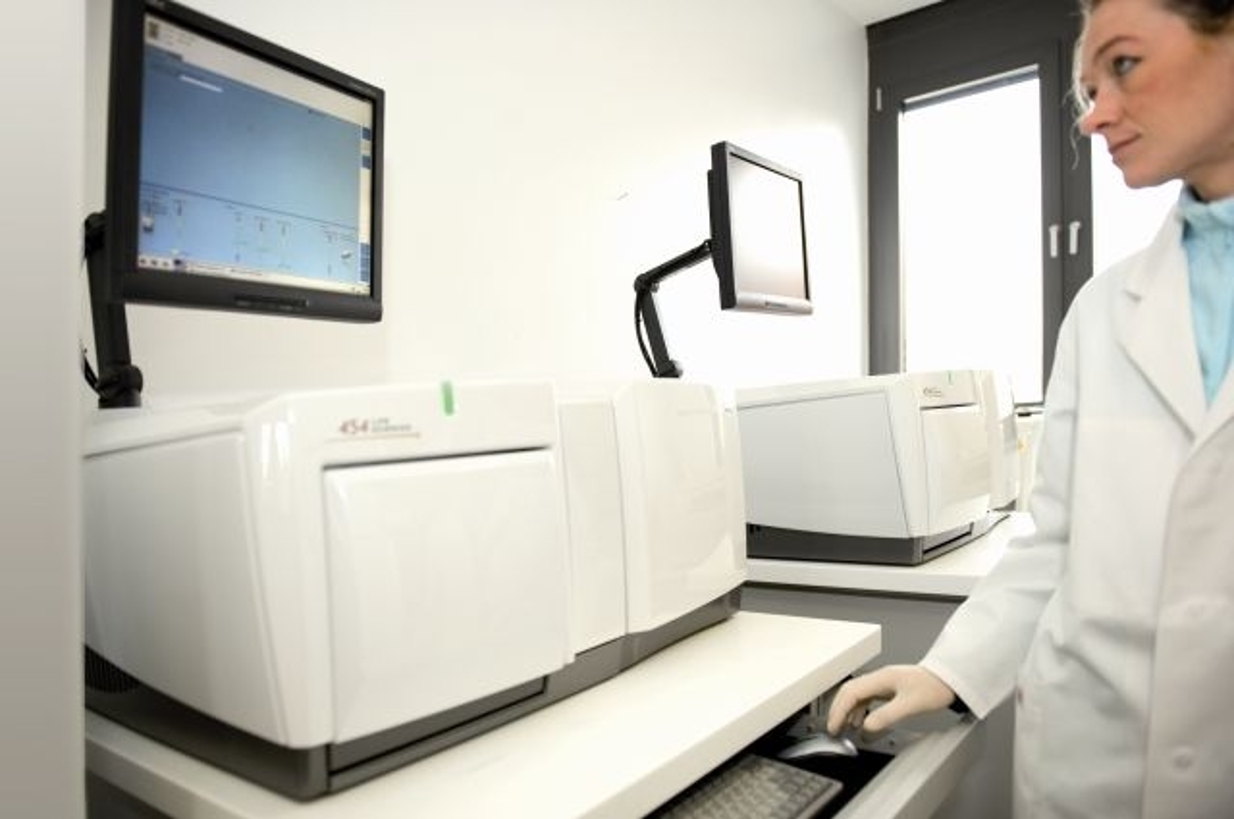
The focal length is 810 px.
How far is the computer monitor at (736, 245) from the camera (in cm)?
131.3
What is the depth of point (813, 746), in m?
0.89
